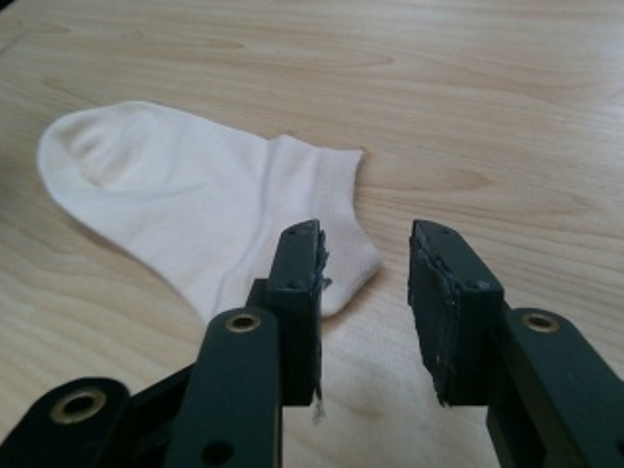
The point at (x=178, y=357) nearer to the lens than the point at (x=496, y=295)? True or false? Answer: false
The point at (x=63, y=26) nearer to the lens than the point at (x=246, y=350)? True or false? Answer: false
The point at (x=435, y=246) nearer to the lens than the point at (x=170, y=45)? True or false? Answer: true
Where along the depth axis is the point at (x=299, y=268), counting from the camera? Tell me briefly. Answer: Relative to the camera, the point at (x=299, y=268) sits at a depth of 8.0 centimeters.
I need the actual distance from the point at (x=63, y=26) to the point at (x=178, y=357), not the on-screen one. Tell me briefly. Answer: distance from the point at (x=63, y=26) to the point at (x=178, y=357) is roughly 33.2 centimeters
